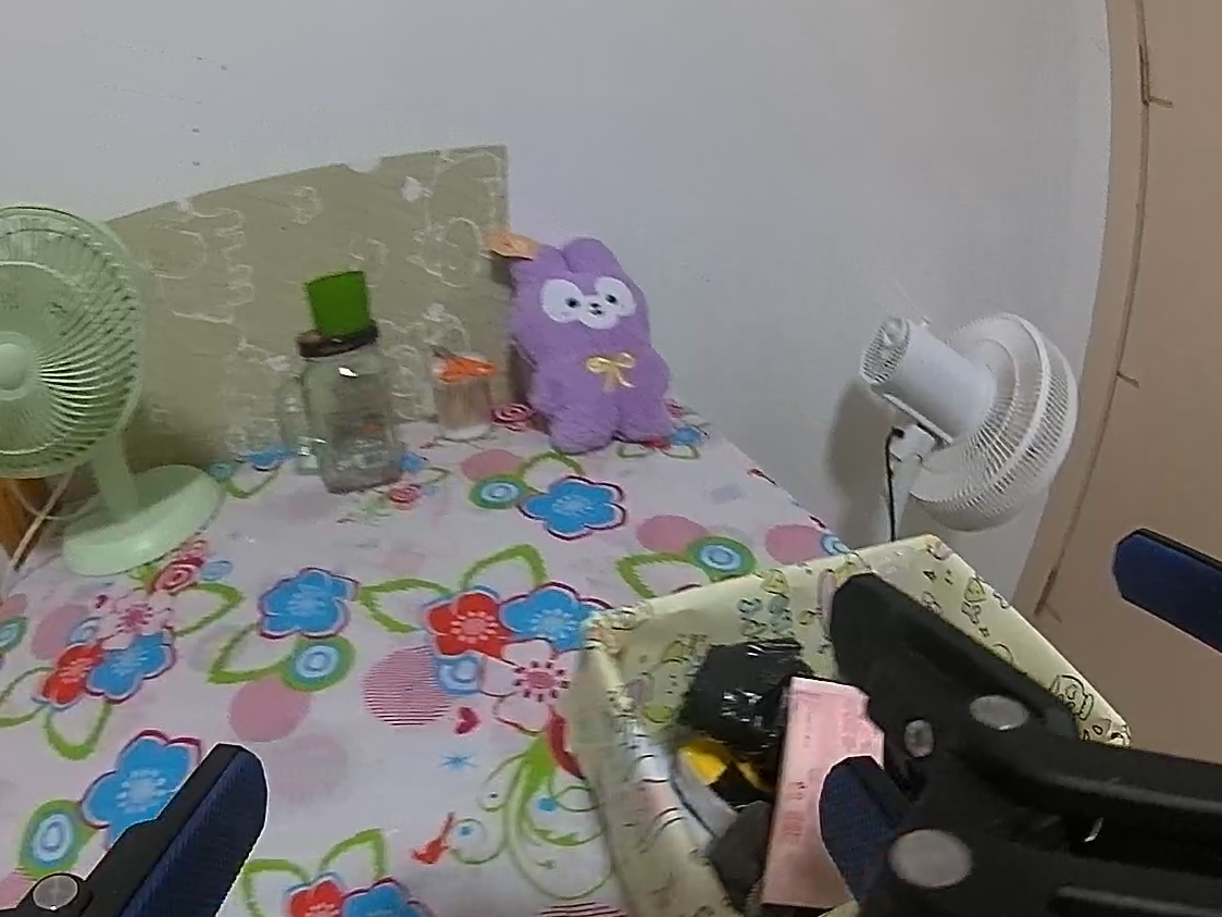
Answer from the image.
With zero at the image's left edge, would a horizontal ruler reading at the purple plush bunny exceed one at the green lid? yes
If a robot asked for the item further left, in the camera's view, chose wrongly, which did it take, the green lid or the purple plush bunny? the purple plush bunny
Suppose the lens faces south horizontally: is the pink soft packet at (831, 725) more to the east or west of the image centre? west
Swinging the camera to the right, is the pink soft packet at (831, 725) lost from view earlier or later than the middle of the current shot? later
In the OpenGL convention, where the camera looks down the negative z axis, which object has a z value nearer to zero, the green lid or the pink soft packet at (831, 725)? the pink soft packet
